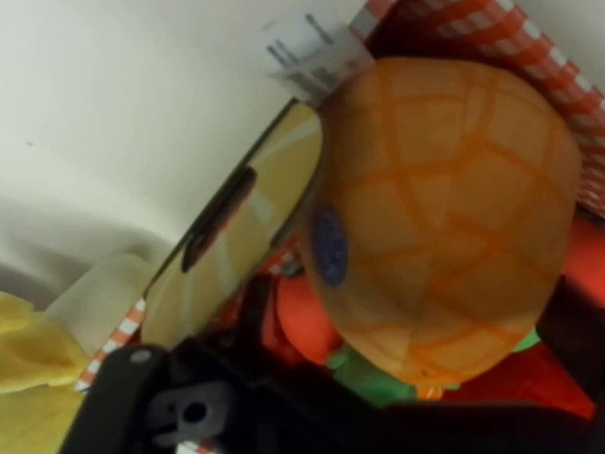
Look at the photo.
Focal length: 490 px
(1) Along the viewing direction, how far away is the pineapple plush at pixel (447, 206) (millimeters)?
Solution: 122
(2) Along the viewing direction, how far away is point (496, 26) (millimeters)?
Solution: 131
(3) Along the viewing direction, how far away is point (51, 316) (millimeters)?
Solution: 219
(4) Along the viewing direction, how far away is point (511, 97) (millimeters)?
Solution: 131
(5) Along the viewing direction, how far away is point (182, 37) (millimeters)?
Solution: 216
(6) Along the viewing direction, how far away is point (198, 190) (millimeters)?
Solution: 246
